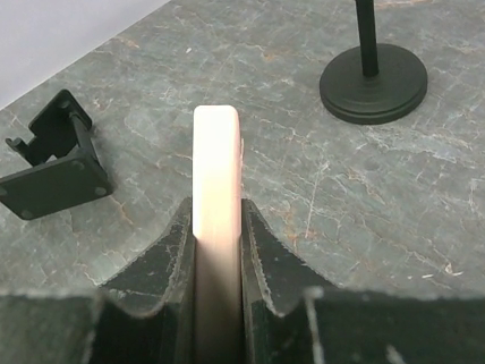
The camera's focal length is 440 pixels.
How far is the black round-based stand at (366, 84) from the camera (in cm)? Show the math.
True span ~ 11.0 cm
Edge pixels: (320, 84), (427, 84)
Apparent span = 427 - 320 = 107 px
Distance from the camera = focal length * true span / apparent span = 440 * 11.0 / 107 = 45.2 cm
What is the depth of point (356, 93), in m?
0.465
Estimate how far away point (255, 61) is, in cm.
57.2
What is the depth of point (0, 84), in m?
0.737
